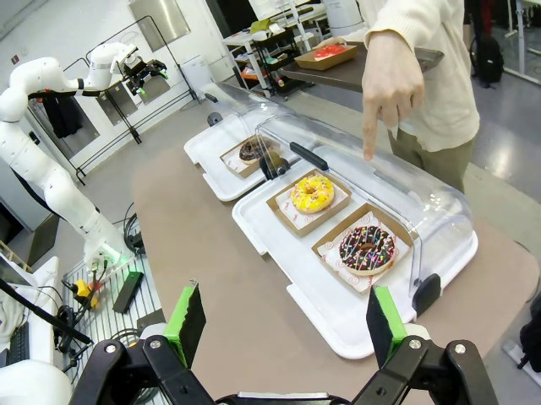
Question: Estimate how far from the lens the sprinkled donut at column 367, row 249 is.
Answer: 19.3 in

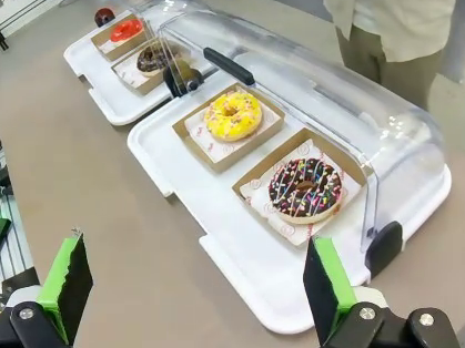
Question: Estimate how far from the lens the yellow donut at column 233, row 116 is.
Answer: 24.9 in

